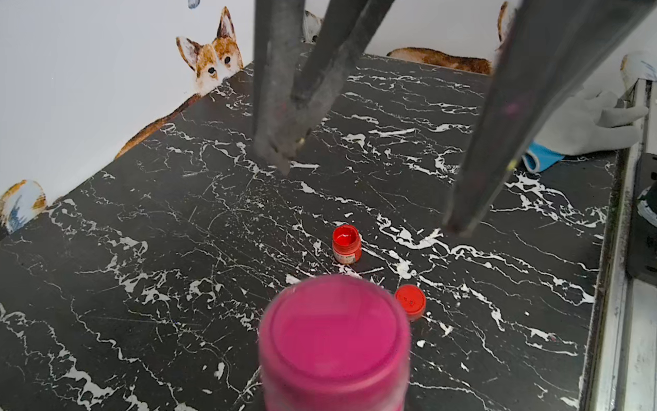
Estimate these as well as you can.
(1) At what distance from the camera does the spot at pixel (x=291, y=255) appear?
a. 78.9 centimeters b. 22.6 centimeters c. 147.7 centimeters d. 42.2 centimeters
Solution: d
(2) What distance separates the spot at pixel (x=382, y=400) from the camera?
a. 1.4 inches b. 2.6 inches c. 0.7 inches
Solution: b
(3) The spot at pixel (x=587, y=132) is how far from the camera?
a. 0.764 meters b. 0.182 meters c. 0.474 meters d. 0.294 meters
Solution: c
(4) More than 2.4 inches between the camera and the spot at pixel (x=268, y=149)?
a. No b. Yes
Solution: b
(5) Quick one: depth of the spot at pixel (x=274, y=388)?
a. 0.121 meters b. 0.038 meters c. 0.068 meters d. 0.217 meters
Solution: c
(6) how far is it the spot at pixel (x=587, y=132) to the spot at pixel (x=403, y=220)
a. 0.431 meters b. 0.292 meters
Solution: b
